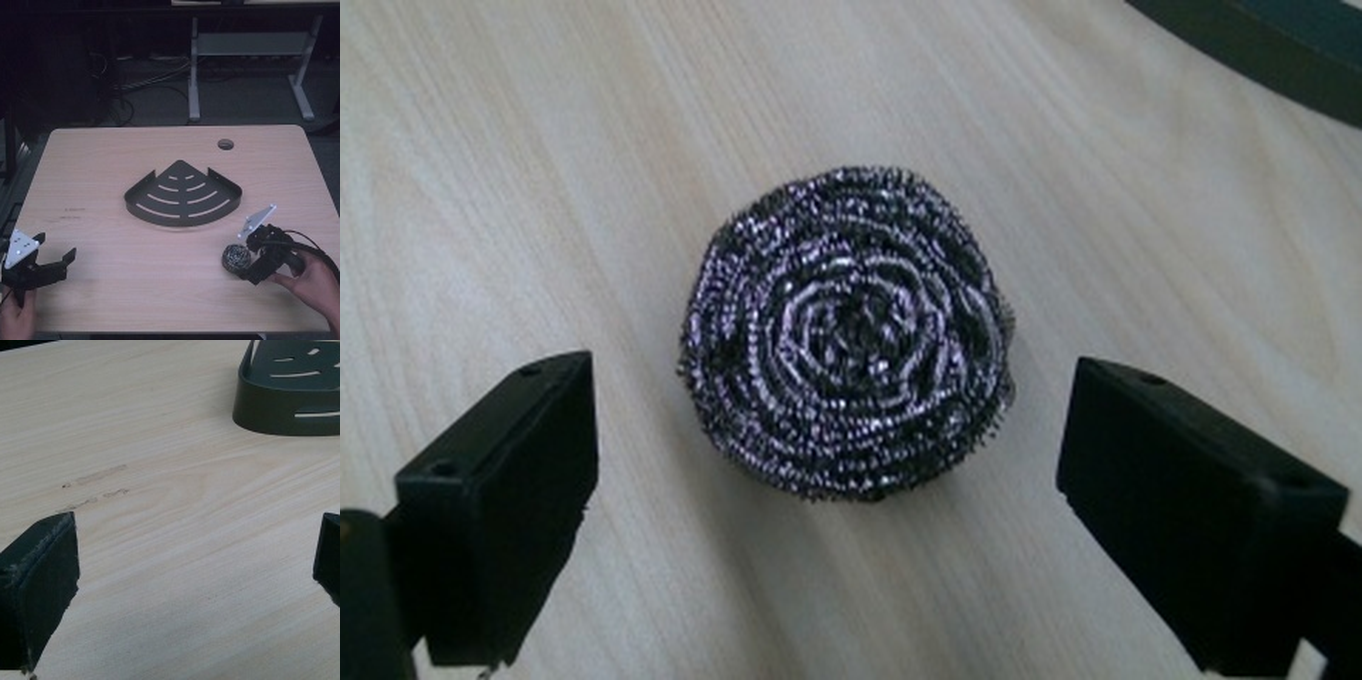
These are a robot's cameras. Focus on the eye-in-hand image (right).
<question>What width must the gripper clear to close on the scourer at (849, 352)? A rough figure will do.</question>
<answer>0.05m</answer>
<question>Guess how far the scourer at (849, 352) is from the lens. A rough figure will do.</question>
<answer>0.10m</answer>
